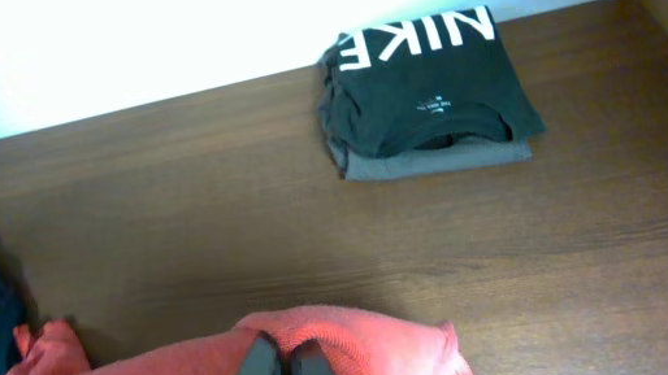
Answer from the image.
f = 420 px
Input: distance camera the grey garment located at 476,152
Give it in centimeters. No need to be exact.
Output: 58 centimeters.
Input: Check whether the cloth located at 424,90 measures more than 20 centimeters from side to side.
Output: Yes.
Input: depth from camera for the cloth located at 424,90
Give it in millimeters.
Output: 598 millimeters.
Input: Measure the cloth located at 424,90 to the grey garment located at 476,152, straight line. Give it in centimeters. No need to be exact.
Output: 11 centimeters.
